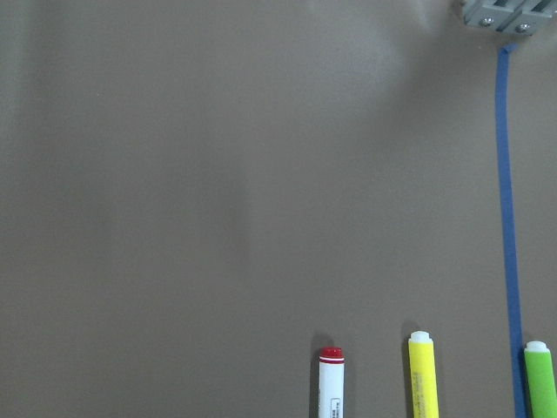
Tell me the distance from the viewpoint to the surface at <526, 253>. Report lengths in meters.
The z-distance from the camera to the surface at <526, 253> is 0.300 metres.
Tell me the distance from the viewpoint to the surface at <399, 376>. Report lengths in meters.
The z-distance from the camera to the surface at <399, 376> is 0.270 metres.
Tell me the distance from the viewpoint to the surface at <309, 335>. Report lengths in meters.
The z-distance from the camera to the surface at <309, 335> is 0.267 metres.
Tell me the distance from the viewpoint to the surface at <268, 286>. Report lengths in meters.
The z-distance from the camera to the surface at <268, 286> is 0.270 metres.
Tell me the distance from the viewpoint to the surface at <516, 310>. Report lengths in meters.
The z-distance from the camera to the surface at <516, 310> is 0.291 metres.
